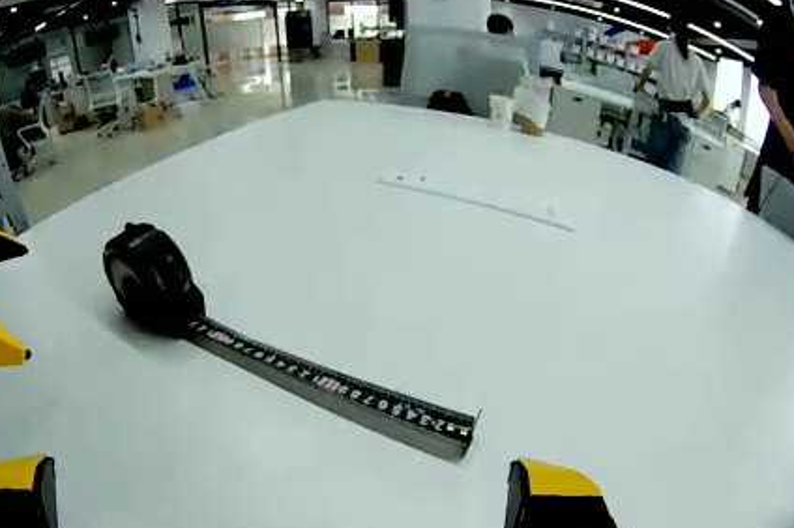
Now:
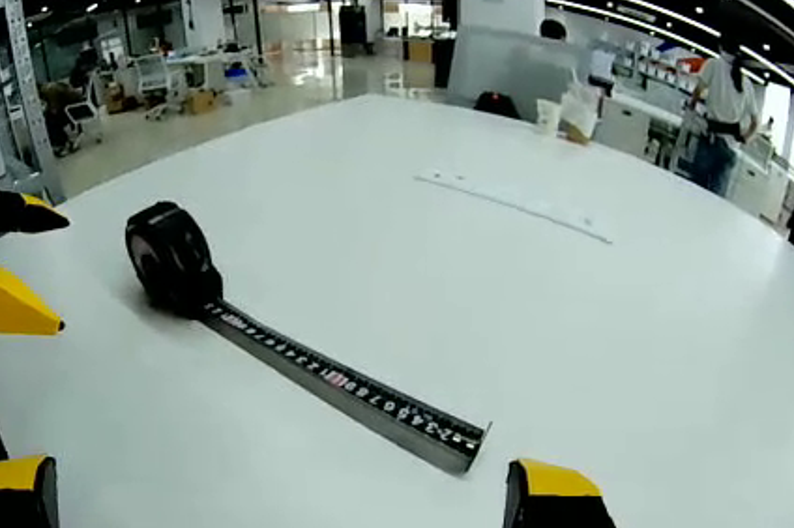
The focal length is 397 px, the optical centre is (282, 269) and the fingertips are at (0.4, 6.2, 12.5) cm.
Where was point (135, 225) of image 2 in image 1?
[114, 249]
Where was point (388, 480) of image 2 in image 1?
[384, 474]
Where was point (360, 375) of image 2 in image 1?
[351, 378]
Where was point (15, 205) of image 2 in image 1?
out of view
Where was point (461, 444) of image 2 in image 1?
[454, 432]
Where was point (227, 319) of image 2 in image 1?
[213, 335]
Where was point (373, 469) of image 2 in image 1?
[369, 465]
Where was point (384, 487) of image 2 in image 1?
[386, 481]
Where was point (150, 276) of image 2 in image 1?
[132, 299]
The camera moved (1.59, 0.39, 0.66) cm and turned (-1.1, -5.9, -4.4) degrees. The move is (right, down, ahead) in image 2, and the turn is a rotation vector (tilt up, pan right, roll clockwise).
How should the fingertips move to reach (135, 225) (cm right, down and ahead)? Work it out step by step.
In image 1: (114, 249)
Lens distortion: too large to triangulate
Depth by eye ≈ 30.8 cm
Right of the camera ≈ -12.0 cm
Down from the camera ≈ -3.6 cm
Offset = (right, down, depth) − fingertips = (-12.0, -3.6, 30.8) − (0.4, 6.2, 12.5) = (-12.4, -9.8, 18.3) cm
Between the fingers? no
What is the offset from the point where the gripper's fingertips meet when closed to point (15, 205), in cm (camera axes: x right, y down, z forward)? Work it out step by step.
In image 1: out of view, so can't triangulate
Depth by eye ≈ 24.3 cm
Right of the camera ≈ -19.7 cm
Down from the camera ≈ -4.8 cm
Offset = (right, down, depth) − fingertips = (-19.7, -4.8, 24.3) − (0.4, 6.2, 12.5) = (-20.1, -11.0, 11.8) cm
Between the fingers? no
